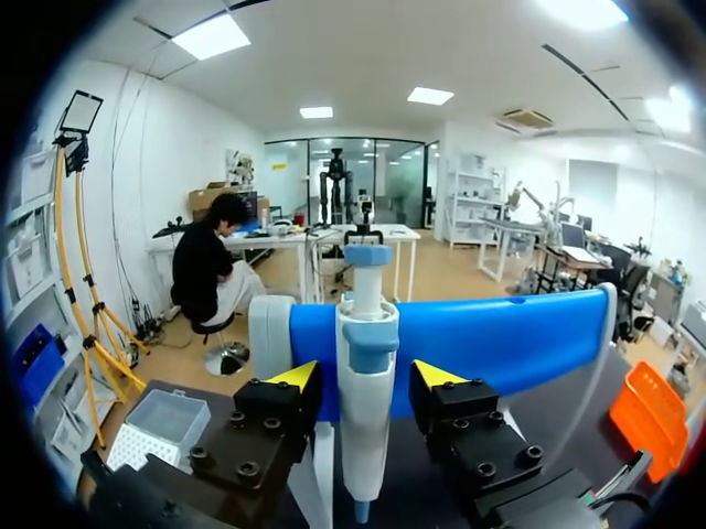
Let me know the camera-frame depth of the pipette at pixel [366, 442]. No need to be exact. 9 cm
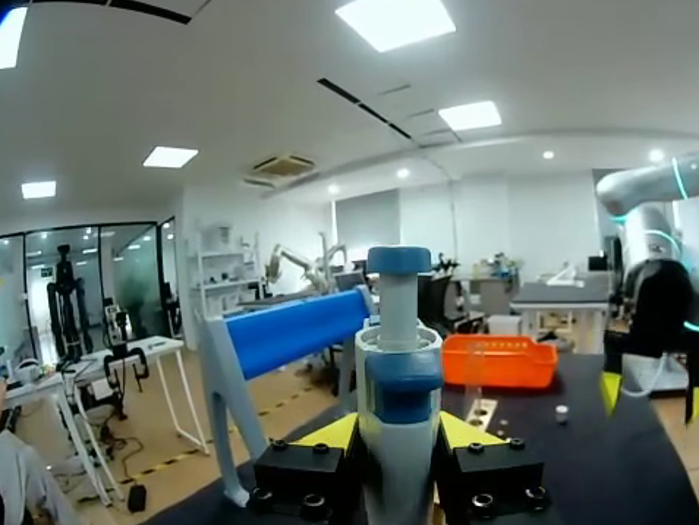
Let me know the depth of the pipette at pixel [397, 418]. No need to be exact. 8 cm
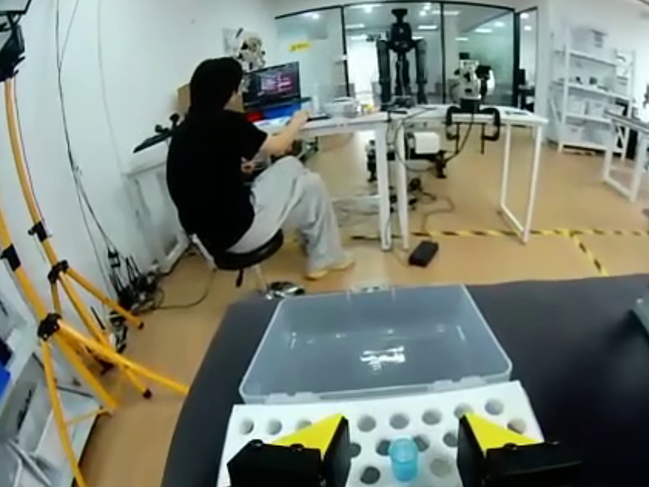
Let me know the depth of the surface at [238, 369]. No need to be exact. 23 cm
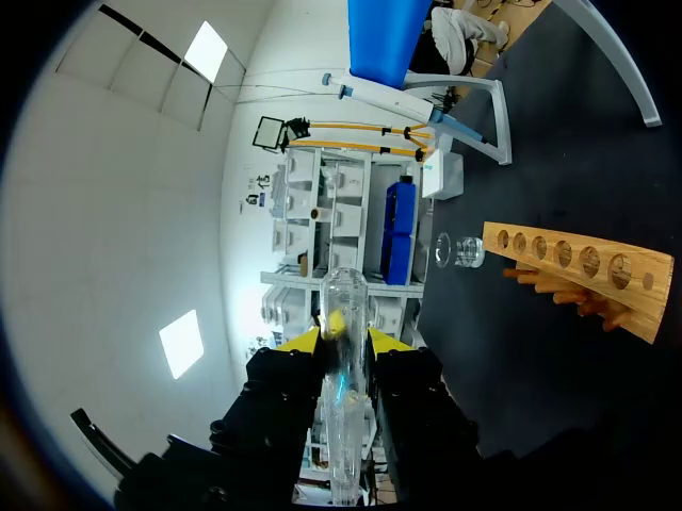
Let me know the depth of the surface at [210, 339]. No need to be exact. 230 cm
